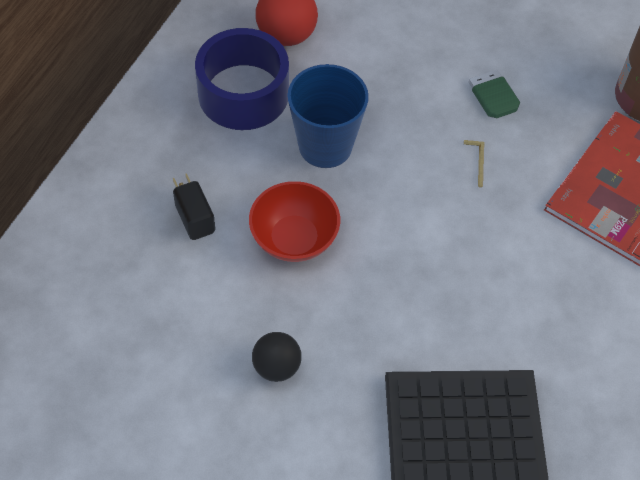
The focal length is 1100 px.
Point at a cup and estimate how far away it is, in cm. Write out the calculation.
Position in the image: (327, 105)
Opposite edges: (306, 160), (338, 66)
Apparent size = √((338 − 306)² + (160 − 66)²) = 99 px
Physical size ≈ 9.6 cm
Depth = focal length × physical size ÷ apparent size = 1100 × 9.6 ÷ 99 = 106.7 cm
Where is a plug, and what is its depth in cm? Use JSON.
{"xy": [494, 94], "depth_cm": 112.3}
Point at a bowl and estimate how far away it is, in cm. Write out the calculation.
Position in the image: (294, 221)
Opposite edges: (249, 221), (339, 221)
Apparent size = 339 − 249 = 90 px
Physical size ≈ 8.4 cm
Depth = focal length × physical size ÷ apparent size = 1100 × 8.4 ÷ 90 = 102.7 cm
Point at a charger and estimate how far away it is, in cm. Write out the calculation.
Position in the image: (193, 209)
Opposite edges: (182, 183), (205, 235)
Apparent size = √((205 − 182)² + (235 − 183)²) = 57 px
Physical size ≈ 5.3 cm
Depth = focal length × physical size ÷ apparent size = 1100 × 5.3 ÷ 57 = 102.3 cm
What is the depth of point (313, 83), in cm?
105.8
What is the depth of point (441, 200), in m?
1.07
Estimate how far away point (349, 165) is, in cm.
108.5
